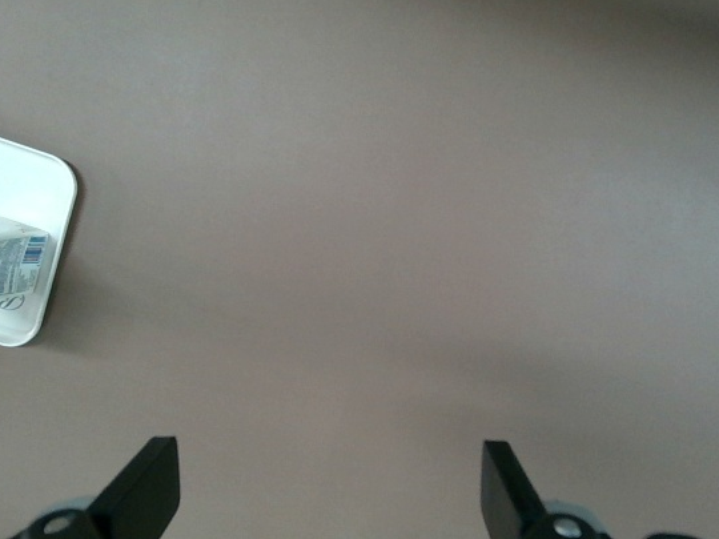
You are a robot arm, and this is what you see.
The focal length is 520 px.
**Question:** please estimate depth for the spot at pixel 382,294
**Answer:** I'd estimate 56.6 cm.

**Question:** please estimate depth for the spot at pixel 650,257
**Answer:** I'd estimate 55.2 cm.

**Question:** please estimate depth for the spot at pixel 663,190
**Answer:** I'd estimate 54.3 cm.

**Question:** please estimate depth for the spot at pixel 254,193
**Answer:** I'd estimate 55.8 cm.

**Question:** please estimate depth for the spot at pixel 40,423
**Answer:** I'd estimate 59.6 cm.

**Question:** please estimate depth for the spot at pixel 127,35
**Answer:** I'd estimate 54.2 cm.

